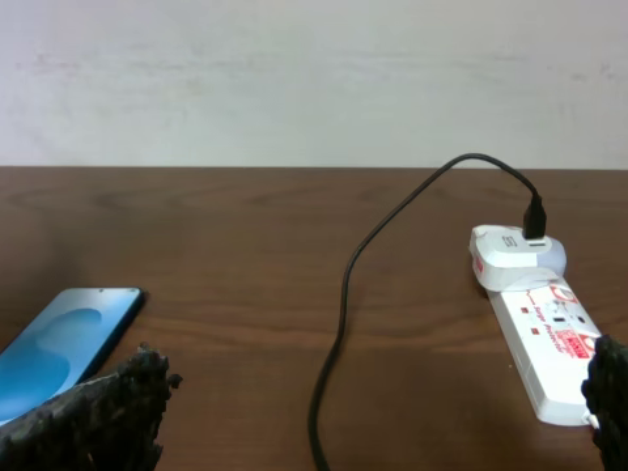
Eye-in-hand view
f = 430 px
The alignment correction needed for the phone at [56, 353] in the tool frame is 224 millimetres to the left and 134 millimetres down.
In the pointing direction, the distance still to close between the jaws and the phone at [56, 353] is 167 millimetres.
